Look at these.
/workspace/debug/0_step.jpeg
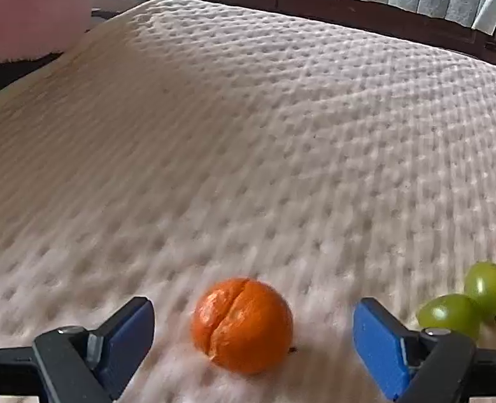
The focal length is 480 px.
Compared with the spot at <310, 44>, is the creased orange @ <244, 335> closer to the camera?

yes

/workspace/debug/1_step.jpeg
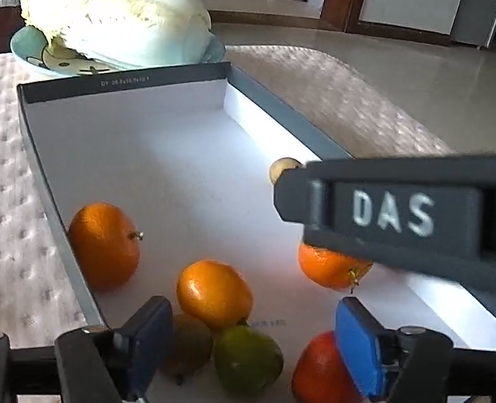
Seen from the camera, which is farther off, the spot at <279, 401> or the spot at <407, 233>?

the spot at <279, 401>

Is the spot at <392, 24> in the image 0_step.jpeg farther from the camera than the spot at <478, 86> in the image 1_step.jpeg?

no

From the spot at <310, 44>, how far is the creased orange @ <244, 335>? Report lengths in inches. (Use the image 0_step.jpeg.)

14.8 inches

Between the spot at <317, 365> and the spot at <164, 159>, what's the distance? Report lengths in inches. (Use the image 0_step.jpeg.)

6.4 inches

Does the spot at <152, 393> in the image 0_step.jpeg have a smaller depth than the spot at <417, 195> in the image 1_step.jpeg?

no

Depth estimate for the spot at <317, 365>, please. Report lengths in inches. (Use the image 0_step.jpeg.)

7.6 inches

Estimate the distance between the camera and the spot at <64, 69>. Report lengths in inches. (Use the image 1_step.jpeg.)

16.3 inches

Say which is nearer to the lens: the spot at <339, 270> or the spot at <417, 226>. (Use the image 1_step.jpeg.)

the spot at <417, 226>

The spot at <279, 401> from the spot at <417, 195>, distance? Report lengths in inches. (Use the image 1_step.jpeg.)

5.8 inches

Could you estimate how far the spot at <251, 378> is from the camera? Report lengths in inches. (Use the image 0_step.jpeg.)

7.3 inches

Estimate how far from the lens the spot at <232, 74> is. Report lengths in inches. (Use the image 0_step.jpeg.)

15.7 inches

